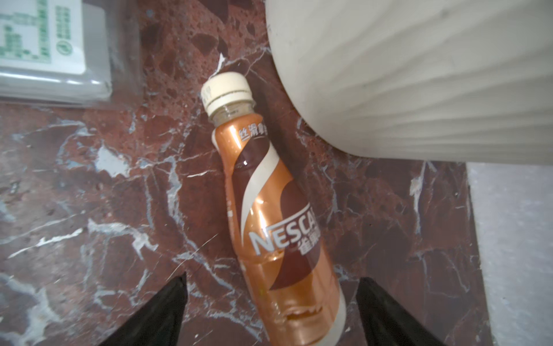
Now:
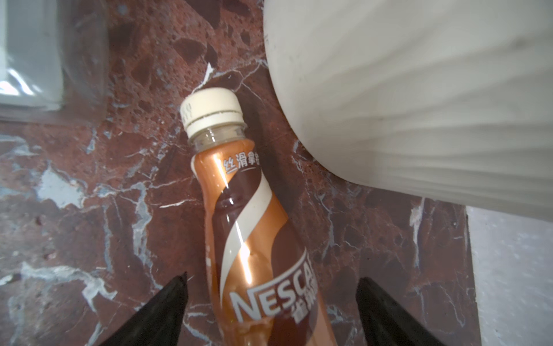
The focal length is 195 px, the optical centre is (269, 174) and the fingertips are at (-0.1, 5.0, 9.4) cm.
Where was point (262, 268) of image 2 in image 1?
[273, 213]
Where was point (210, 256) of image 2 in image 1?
[231, 208]
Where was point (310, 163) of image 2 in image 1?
[313, 138]
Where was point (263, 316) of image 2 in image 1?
[276, 248]
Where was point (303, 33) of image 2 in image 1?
[299, 21]
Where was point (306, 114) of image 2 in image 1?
[305, 91]
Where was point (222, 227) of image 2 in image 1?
[240, 183]
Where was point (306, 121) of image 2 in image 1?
[306, 98]
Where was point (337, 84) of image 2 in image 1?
[329, 61]
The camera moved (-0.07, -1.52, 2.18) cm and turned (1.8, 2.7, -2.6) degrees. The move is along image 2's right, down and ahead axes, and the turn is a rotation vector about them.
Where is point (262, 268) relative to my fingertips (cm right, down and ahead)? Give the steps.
Match in image 1: (273, 213)
Lens distortion: small
Corrected for the turn = (273, 213) rotated by (-1.8, -2.7, 2.6) degrees = (262, 219)
Disparity in y = 219 - 268 = -49 px
Pixels from centre = 219 - 174 = 45 px
Depth = (focal length × move down - pixels from centre × move ahead) / disparity = (195 × (-1.52) - 45 × 2.18) / (-49) = (-296.4 - 98.1) / (-49) = -394.5 / (-49) = 8.1 cm
Right of the camera ≈ -0.3 cm
Down from the camera ≈ 3.6 cm
From the fingertips = (right, down, depth) - fingertips = (-0.3, 3.6, 8.1) - (-0.1, 5.0, 9.4) = (-0.2, -1.4, -1.3) cm
Between the fingers? no
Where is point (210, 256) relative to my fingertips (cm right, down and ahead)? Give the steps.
Match in image 1: (231, 208)
Lens distortion: small
Corrected for the turn = (231, 208) rotated by (-1.8, -2.7, 2.6) degrees = (219, 213)
Disparity in y = 213 - 256 = -43 px
Pixels from centre = 213 - 174 = 39 px
Depth = (focal length × move down - pixels from centre × move ahead) / disparity = (195 × (-1.52) - 39 × 2.18) / (-43) = (-296.4 - 85.02) / (-43) = -381.42 / (-43) = 8.9 cm
Right of the camera ≈ -2.7 cm
Down from the camera ≈ 3.5 cm
From the fingertips = (right, down, depth) - fingertips = (-2.7, 3.5, 8.9) - (-0.1, 5.0, 9.4) = (-2.6, -1.5, -0.5) cm
Between the fingers? maybe
